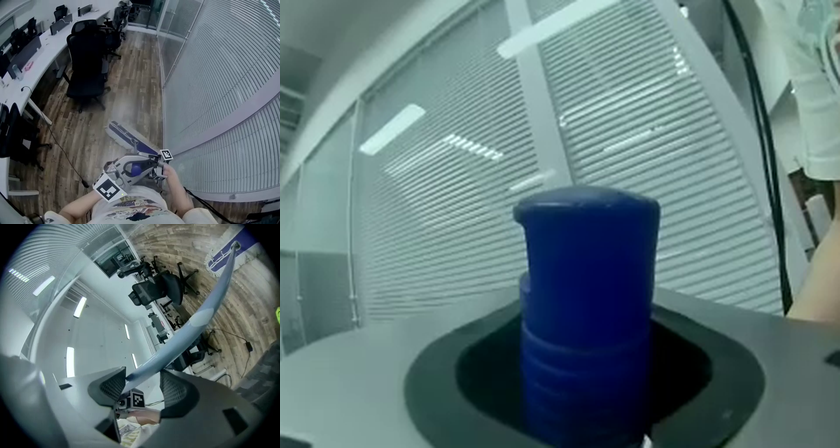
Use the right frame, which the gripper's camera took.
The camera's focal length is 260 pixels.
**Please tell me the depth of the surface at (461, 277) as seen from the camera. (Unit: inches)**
35 inches

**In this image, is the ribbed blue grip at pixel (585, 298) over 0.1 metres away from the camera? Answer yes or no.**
No

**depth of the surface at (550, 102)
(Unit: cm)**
73 centimetres

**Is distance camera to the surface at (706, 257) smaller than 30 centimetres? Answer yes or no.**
No

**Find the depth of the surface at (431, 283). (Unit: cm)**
97 centimetres

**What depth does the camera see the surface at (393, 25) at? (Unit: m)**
1.29 metres

